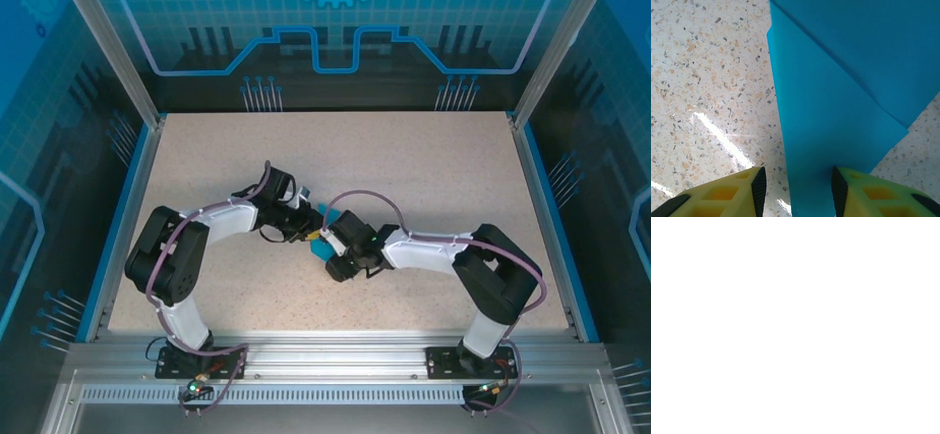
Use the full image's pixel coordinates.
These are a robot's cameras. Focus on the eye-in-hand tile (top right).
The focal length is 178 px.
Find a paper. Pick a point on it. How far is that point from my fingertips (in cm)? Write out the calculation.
Where the fingertips would meet: pixel (798, 175), depth ≈ 9.3 cm
Paper: pixel (831, 113), depth ≈ 9.4 cm
Forward = object depth - fingertip depth = 9.4 - 9.3 = 0.1 cm
Right of the fingertips ≈ 1.8 cm
Down from the fingertips ≈ -3.3 cm
Total distance = √(forward² + right² + down²) = √(0.1² + 1.8² + (-3.3)²) = 3.8 cm
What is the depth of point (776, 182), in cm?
10.8
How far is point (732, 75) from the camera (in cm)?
11.0
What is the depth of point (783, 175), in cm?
10.8
